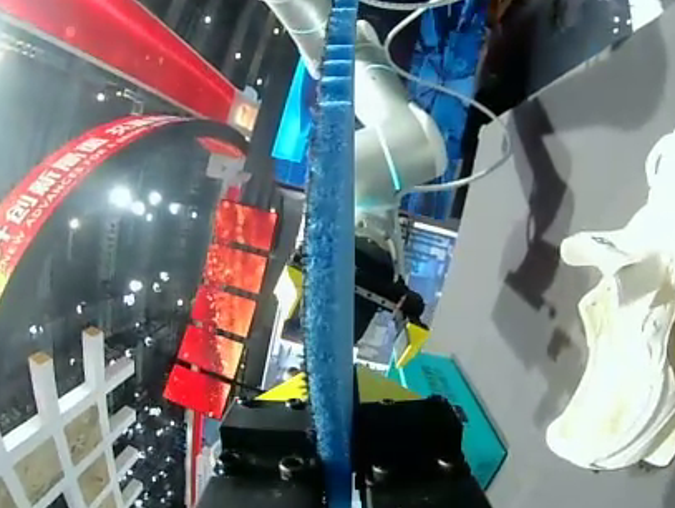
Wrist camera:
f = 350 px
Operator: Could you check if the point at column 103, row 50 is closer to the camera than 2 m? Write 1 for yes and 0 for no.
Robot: 0
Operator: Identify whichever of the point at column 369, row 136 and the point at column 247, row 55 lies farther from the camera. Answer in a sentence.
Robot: From the camera's viewpoint, the farther of the point at column 369, row 136 and the point at column 247, row 55 is the point at column 247, row 55.
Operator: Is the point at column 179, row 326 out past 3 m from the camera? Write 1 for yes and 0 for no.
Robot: 1
